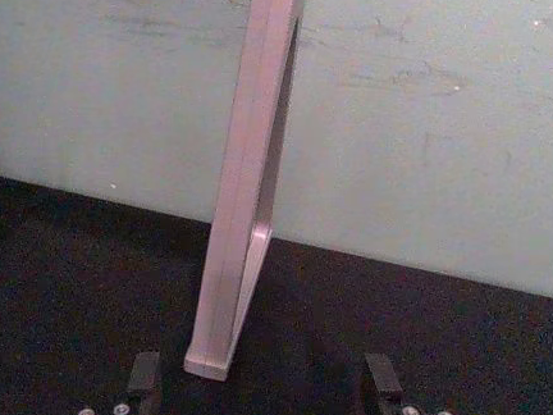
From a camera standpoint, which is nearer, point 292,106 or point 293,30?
point 293,30

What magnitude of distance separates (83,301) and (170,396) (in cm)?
9.7

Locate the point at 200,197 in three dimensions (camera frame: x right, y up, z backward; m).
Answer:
(-0.068, 0.009, -0.447)

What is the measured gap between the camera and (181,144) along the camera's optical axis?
0.427m

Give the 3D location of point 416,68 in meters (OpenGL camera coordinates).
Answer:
(0.101, 0.101, -0.375)

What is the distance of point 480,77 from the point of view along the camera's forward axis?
372mm

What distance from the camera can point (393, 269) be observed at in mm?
428

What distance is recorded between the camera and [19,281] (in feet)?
1.091

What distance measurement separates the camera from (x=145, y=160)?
0.438 meters

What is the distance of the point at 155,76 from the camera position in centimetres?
40.3

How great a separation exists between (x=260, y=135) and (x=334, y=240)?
20.8cm

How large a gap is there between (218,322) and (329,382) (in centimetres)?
8.0

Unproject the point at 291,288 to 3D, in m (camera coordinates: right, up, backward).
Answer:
(0.010, -0.061, -0.380)

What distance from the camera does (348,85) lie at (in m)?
0.386

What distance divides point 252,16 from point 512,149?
0.807ft

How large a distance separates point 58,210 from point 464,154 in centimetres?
33.6

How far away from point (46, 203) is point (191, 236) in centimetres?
13.4

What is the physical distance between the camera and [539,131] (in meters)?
0.384

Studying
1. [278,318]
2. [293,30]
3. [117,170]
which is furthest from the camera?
[117,170]

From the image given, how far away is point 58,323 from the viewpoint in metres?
0.305

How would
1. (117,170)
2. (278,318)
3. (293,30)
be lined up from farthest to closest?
1. (117,170)
2. (278,318)
3. (293,30)

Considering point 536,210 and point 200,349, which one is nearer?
point 200,349

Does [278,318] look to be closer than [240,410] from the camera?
No
